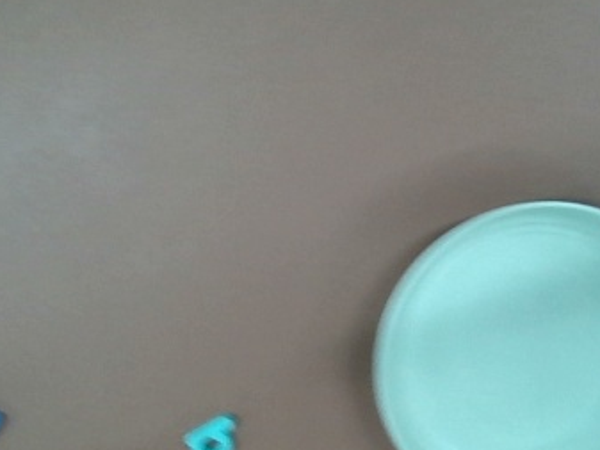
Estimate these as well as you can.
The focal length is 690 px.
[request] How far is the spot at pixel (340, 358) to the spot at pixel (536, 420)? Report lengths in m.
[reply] 0.133 metres or so.
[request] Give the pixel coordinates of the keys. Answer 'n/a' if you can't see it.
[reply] n/a
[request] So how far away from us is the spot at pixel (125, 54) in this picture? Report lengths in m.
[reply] I'd estimate 0.412 metres.
